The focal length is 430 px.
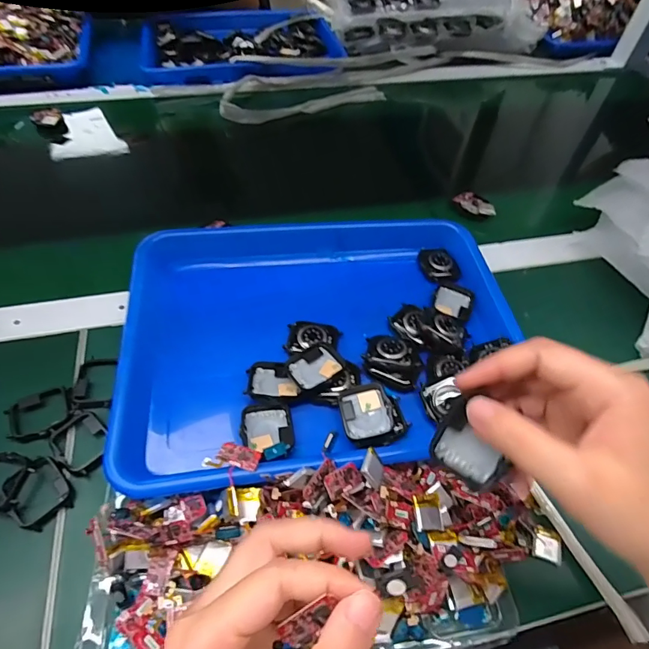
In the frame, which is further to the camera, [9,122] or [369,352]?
[9,122]

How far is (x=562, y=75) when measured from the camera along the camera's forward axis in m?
0.760

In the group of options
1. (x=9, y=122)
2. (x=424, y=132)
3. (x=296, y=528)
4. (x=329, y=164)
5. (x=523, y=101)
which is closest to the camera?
(x=296, y=528)

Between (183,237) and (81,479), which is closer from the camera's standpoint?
(81,479)

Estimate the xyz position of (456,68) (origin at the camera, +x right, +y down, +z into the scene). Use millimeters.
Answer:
(230, -446, 750)

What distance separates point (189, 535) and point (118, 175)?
3.392 feet

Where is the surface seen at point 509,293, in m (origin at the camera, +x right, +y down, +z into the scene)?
(0.191, -0.033, 0.447)

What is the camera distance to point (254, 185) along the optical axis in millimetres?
2097

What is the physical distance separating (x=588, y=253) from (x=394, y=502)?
13.80 inches

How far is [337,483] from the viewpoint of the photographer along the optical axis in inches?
10.73

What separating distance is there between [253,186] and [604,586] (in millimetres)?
2069

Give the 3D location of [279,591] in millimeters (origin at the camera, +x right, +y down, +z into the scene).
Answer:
(-17, 102, 166)

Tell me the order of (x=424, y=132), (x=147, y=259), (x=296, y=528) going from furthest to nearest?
(x=424, y=132)
(x=147, y=259)
(x=296, y=528)

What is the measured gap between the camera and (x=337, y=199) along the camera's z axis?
2188 mm

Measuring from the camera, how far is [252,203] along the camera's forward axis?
2.101m

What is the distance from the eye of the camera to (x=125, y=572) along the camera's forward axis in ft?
0.882

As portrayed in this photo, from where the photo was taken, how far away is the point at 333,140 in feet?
6.587

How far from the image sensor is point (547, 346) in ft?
0.677

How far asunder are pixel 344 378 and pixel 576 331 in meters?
0.248

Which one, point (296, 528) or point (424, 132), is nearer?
point (296, 528)

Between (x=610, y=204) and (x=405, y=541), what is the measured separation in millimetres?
397

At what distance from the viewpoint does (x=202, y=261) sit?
1.366ft

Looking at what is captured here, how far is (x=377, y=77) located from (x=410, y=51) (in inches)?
3.28
